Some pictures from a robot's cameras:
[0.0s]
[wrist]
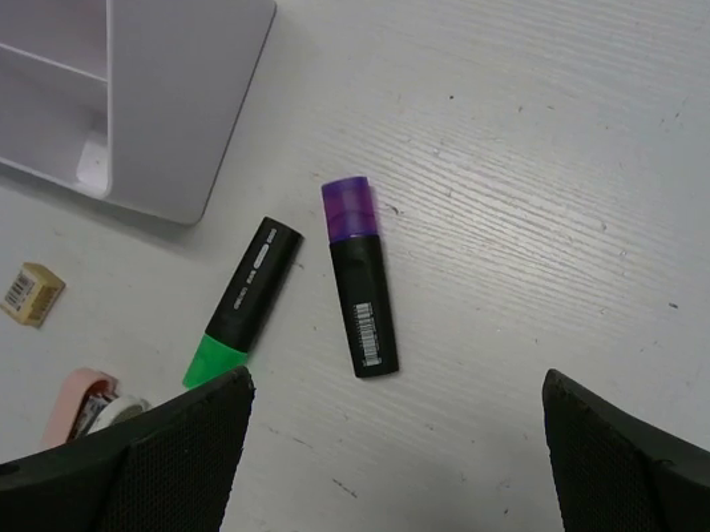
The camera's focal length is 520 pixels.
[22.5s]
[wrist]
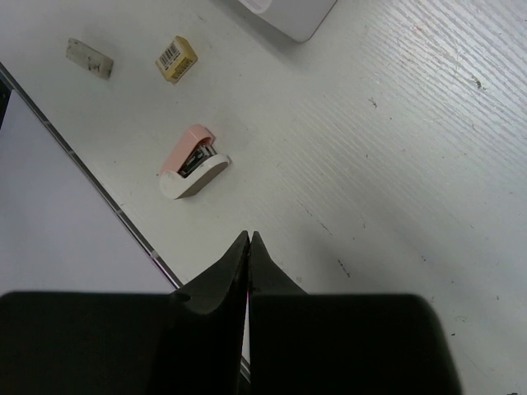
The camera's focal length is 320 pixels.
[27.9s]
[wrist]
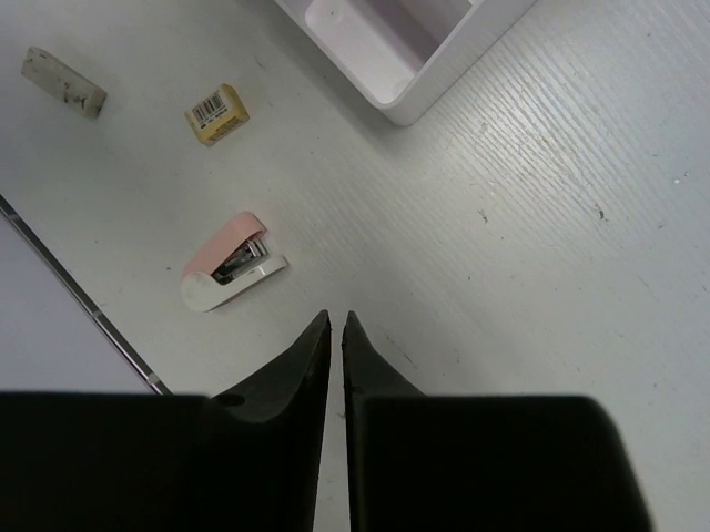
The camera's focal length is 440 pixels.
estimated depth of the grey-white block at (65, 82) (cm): 27.9
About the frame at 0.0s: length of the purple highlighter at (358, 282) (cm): 10.5
